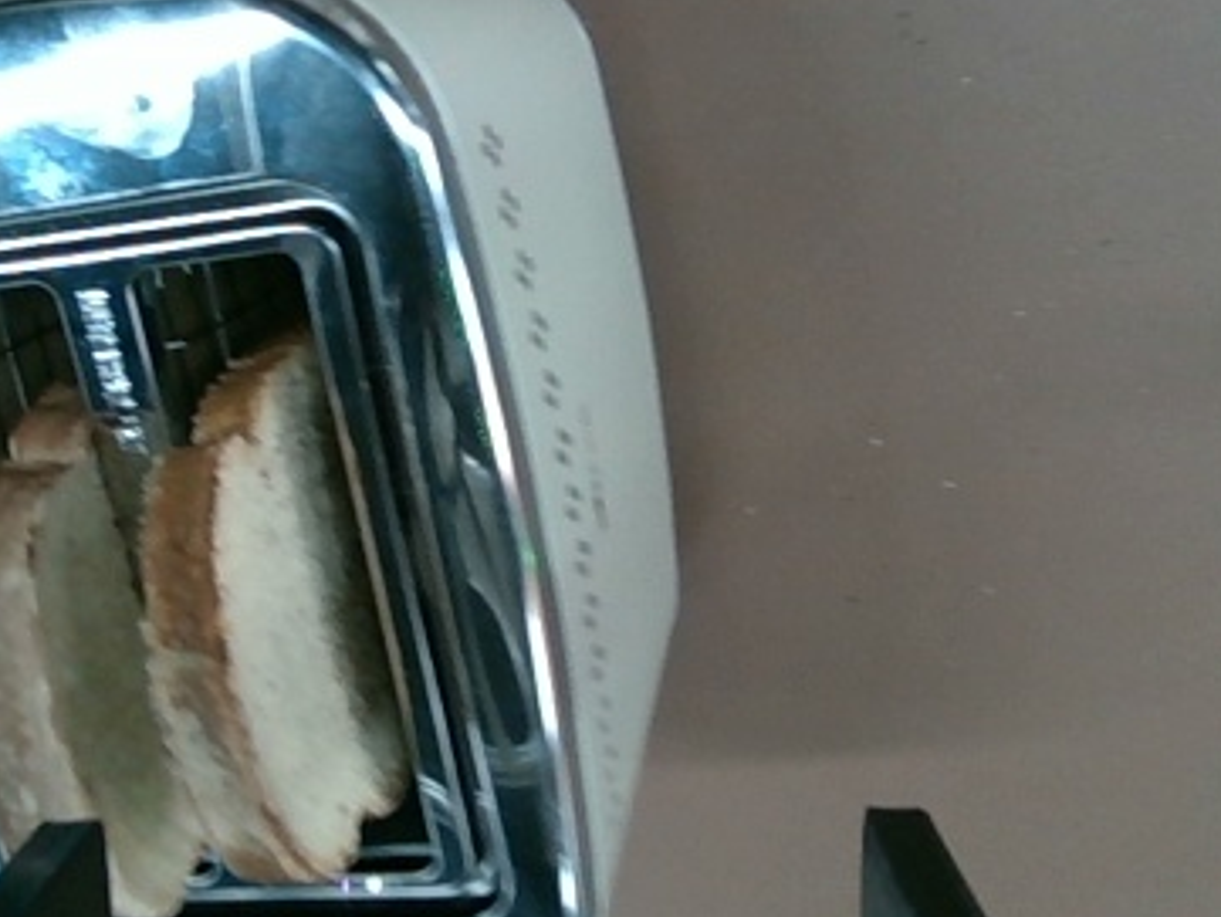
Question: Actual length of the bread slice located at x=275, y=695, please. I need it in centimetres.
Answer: 9.3

